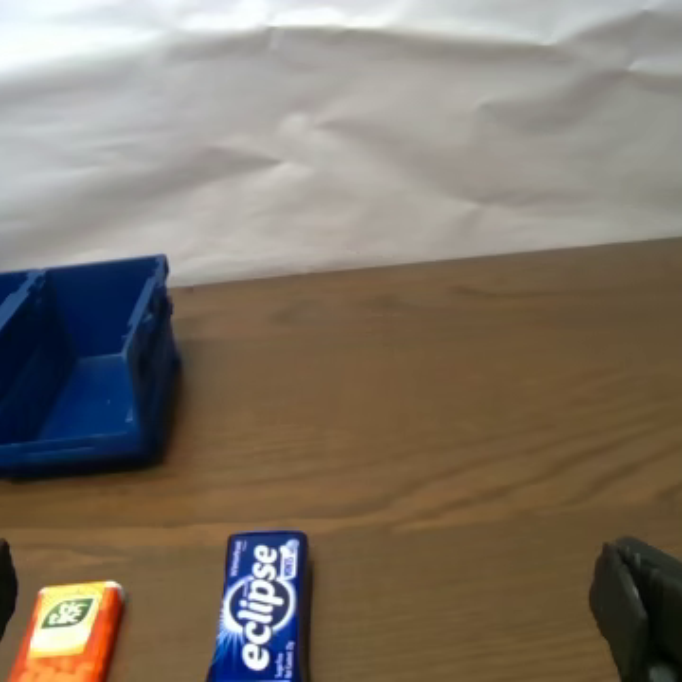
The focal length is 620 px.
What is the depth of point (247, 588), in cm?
27.1
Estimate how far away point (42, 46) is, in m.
0.506
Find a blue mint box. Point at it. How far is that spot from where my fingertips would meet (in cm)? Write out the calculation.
Where the fingertips would meet: pixel (312, 537), depth ~ 9.9 cm
Blue mint box: pixel (266, 593), depth ~ 26.7 cm
Forward = object depth - fingertip depth = 26.7 - 9.9 = 16.8 cm
Right of the fingertips ~ -2.0 cm
Down from the fingertips ~ 7.6 cm
Distance = sqrt(forward**2 + right**2 + down**2) = sqrt(16.8**2 + (-2.0)**2 + 7.6**2) = 18.5 cm
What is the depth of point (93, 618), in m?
0.272
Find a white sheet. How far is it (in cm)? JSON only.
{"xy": [252, 135], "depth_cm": 55.2}
